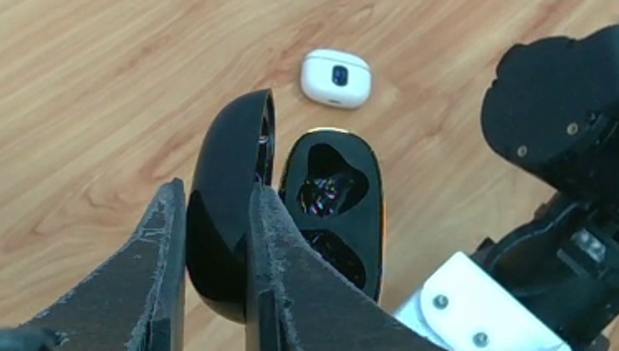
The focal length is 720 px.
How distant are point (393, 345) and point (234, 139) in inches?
3.04

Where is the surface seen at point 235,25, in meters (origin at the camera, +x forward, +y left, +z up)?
(0.568, 0.060, 0.121)

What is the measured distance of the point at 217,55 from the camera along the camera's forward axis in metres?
0.55

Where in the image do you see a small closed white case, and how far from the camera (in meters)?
(335, 76), 0.542 meters

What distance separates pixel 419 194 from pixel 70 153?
25.1 centimetres

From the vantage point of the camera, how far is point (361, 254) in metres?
0.16

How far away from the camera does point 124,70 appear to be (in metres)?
0.52

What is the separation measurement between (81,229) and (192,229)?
0.34 meters

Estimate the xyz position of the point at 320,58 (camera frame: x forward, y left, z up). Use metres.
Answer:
(0.544, -0.007, 0.089)

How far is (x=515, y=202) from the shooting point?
55.5 cm

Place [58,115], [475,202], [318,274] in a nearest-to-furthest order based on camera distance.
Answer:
[318,274], [58,115], [475,202]

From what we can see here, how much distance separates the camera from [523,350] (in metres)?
0.29

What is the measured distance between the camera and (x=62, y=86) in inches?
19.53

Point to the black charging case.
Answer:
(335,212)

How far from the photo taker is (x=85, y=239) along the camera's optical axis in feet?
1.47

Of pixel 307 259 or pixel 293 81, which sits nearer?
pixel 307 259

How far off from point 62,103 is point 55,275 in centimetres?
12.9

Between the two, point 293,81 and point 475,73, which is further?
point 475,73

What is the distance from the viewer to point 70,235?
1.464 ft
